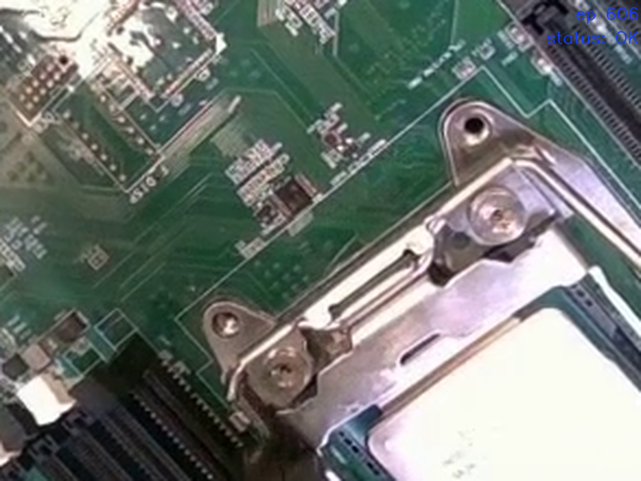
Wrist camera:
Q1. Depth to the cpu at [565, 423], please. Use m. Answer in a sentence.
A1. The camera is separated from the cpu at [565, 423] by 0.150 meters.

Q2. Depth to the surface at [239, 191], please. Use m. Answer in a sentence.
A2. The surface at [239, 191] sits 0.154 meters from the camera.

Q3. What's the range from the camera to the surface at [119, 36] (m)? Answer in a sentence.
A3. From the lens, the surface at [119, 36] is about 0.149 meters away.

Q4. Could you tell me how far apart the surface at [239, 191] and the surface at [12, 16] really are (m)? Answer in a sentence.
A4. As the crow flies, the surface at [239, 191] to the surface at [12, 16] is 0.052 meters.

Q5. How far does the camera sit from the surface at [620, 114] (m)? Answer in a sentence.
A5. Seen from the camera, the surface at [620, 114] lies at a depth of 0.139 meters.

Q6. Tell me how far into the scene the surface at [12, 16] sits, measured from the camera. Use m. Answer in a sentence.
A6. From the viewpoint of this photo, the surface at [12, 16] is 0.150 meters away.

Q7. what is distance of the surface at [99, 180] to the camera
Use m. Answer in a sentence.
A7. The distance between the lens and the surface at [99, 180] is 0.157 meters.

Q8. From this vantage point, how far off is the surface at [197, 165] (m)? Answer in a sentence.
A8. From the lens, the surface at [197, 165] is about 0.154 meters away.

